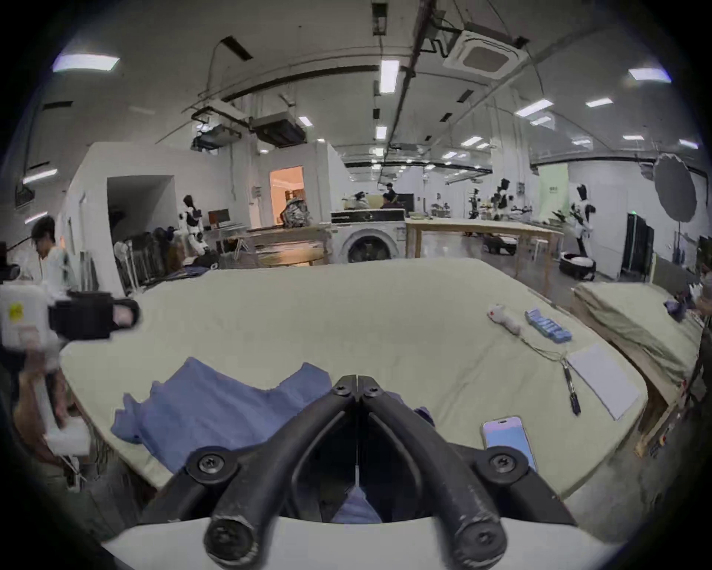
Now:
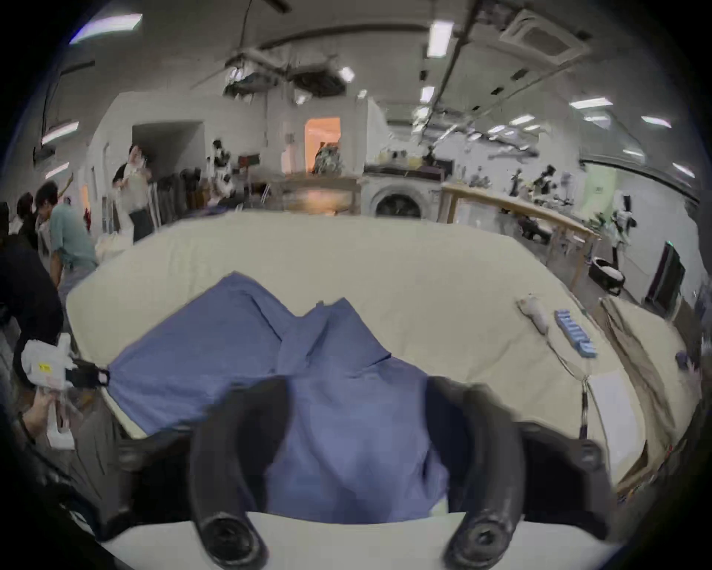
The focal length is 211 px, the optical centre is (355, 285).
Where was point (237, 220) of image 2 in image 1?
[219, 278]
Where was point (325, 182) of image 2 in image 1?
[295, 233]
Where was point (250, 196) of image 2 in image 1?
[224, 253]
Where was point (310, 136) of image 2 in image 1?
[276, 187]
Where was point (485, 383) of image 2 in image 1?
[471, 385]
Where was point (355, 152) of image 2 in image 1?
[320, 200]
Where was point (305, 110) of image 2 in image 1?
[269, 161]
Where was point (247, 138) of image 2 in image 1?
[215, 193]
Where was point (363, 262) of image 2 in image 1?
[346, 305]
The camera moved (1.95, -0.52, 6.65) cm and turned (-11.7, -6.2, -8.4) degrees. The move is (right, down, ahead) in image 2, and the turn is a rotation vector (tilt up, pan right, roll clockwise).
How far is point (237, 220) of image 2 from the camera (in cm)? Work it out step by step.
Match in image 1: (219, 278)
Lens distortion: too large to triangulate
Depth ≈ 100.6 cm
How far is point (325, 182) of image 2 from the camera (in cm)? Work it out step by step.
Match in image 1: (295, 233)
Lens distortion: too large to triangulate
Depth ≈ 156.8 cm
